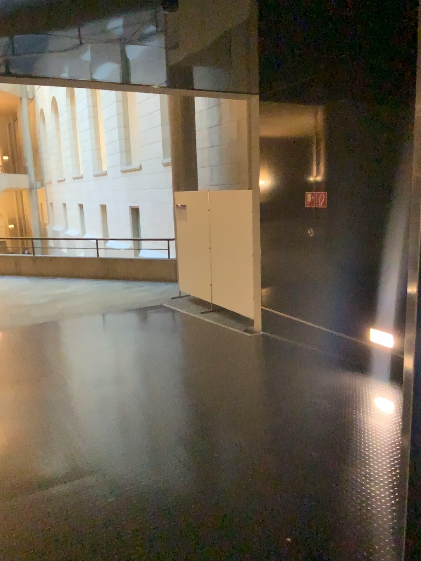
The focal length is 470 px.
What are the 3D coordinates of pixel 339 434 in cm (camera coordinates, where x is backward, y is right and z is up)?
(-303, 84, -103)

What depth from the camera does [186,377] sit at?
4.27 metres

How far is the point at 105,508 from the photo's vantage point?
95.9 inches

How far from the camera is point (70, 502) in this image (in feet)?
8.27

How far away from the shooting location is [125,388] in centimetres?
409

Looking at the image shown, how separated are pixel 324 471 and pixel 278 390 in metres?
1.25

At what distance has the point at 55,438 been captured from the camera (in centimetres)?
325

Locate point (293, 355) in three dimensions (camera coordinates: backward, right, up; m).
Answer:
(-4.77, 0.86, -0.82)

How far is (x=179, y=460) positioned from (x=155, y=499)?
412 millimetres

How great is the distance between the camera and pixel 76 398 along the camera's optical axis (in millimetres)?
3891

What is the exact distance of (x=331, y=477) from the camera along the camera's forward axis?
2580 mm

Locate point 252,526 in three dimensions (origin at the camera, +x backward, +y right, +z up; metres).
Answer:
(-2.22, 0.20, -1.20)

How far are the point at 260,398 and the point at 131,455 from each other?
1.18 meters

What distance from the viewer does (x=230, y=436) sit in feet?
10.2

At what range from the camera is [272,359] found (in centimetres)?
466

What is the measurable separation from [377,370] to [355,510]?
2060mm
